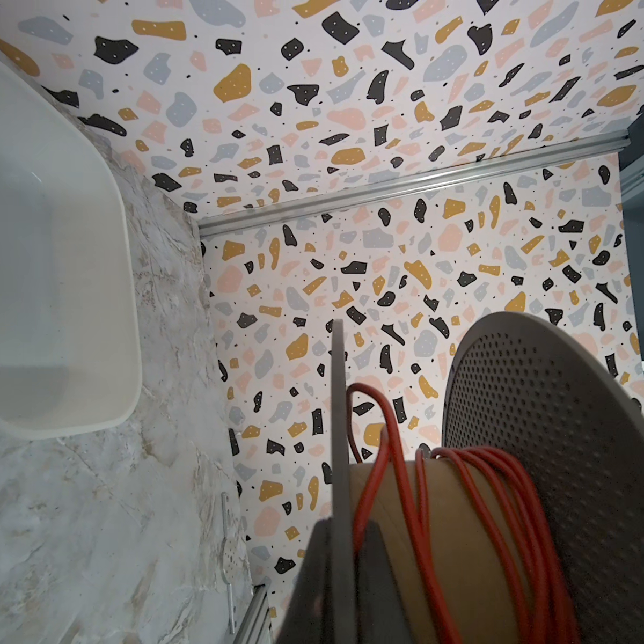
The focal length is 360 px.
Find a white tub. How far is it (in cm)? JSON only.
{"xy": [26, 250], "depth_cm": 31.8}
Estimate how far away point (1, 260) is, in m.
0.292
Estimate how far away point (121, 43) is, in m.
0.376
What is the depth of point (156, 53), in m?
0.393
